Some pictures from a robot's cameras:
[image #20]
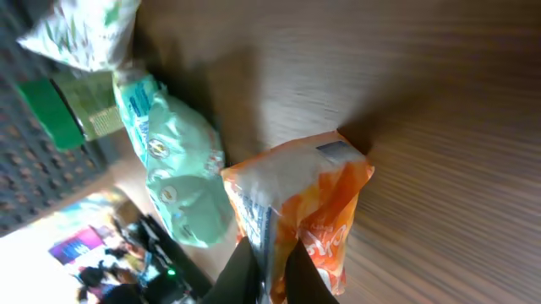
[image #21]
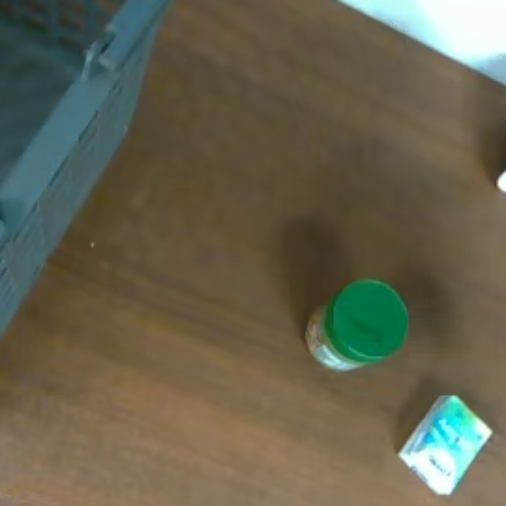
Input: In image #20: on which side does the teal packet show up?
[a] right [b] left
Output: b
